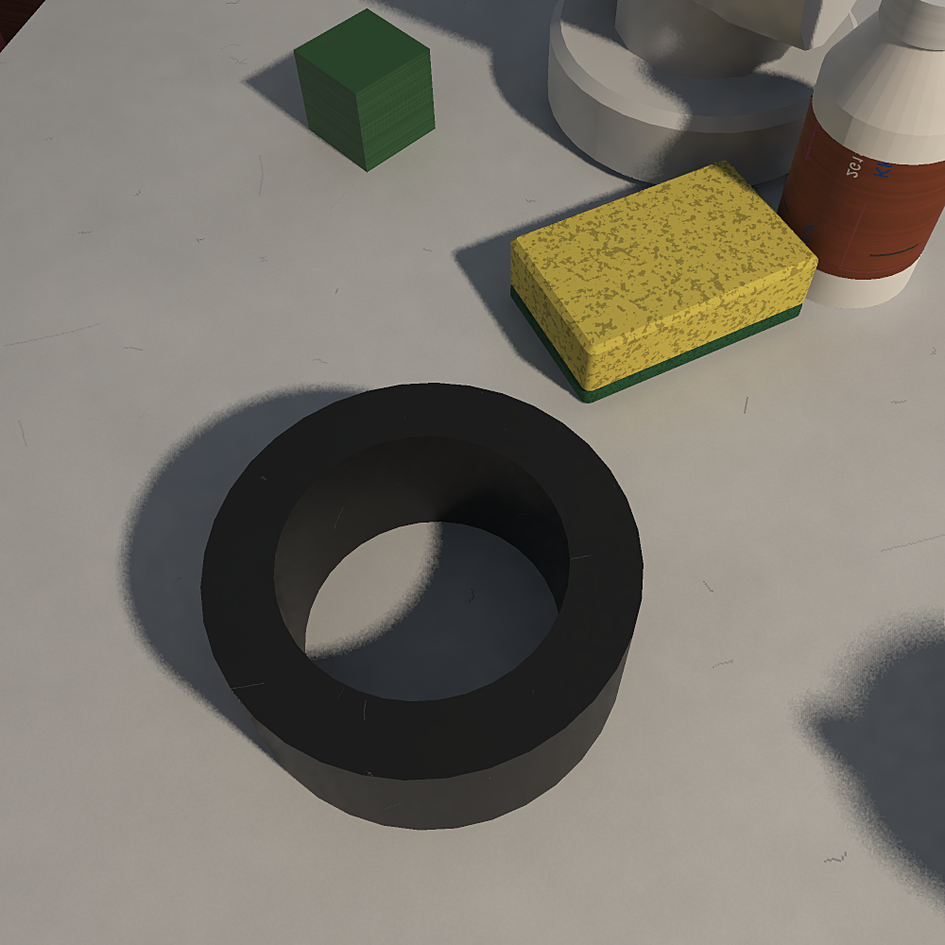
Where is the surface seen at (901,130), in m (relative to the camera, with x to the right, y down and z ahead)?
(0.127, -0.101, 0.300)

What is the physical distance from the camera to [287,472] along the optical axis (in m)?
0.276

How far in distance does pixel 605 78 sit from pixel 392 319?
0.123 metres

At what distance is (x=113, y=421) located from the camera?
346 mm

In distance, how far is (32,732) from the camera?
28.8 centimetres

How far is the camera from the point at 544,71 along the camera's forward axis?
0.440 m

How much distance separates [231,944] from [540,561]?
0.434ft

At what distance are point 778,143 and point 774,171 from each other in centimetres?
1.4

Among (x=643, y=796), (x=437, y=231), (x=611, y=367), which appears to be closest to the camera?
(x=643, y=796)

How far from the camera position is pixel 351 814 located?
27.2 centimetres

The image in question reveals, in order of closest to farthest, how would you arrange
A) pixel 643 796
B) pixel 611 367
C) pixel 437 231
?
pixel 643 796 < pixel 611 367 < pixel 437 231

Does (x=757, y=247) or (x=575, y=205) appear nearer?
(x=757, y=247)

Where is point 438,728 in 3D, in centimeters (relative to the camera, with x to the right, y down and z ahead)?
(-0.8, 6.0, 23.7)

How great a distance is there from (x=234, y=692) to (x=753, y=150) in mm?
272

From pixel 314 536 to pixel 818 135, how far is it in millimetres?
202

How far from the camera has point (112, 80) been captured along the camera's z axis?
0.444 m

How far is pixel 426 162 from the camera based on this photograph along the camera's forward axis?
0.411 m

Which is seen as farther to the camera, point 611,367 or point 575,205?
point 575,205

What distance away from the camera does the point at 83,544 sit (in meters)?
0.320

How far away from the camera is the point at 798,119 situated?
0.373 m

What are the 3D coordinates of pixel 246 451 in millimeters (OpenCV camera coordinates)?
(-75, -7, 338)

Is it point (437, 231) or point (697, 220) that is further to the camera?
point (437, 231)

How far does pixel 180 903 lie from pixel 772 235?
0.274 metres
